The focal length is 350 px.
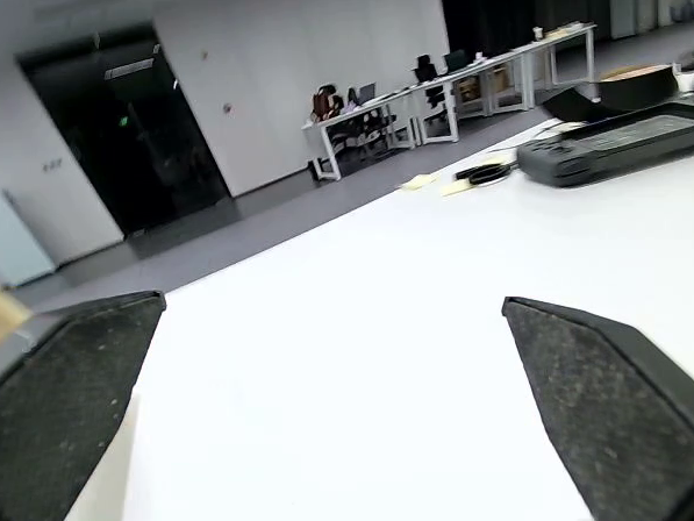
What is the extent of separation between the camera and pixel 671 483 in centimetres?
4.7

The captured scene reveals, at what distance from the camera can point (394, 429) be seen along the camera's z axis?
17.5 centimetres

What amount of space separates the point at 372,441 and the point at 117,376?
13.4cm

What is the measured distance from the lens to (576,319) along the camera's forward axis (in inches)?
2.76

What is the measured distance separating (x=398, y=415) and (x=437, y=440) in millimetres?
25

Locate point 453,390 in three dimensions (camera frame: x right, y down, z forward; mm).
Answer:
(57, 70, 187)

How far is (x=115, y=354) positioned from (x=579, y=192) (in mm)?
438

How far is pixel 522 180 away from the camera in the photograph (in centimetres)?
47.5

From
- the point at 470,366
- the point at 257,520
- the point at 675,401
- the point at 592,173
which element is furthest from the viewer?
the point at 592,173

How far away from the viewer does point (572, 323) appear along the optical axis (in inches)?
2.77

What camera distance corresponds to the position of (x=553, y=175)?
15.50 inches

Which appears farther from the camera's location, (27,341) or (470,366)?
(470,366)

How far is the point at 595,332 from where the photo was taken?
65 millimetres

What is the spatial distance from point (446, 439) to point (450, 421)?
0.033 feet

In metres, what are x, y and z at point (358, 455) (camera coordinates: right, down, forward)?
(0.006, 0.096, 0.168)

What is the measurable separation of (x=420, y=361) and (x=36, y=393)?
0.192m

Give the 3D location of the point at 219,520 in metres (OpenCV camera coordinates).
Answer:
(-0.059, 0.120, 0.155)

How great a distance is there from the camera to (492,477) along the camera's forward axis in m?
0.141

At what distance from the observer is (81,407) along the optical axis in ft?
0.207

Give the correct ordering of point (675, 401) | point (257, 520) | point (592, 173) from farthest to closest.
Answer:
1. point (592, 173)
2. point (257, 520)
3. point (675, 401)

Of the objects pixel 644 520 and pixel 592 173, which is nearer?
pixel 644 520

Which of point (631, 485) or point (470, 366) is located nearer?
point (631, 485)

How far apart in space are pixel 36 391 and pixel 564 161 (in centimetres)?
45.2
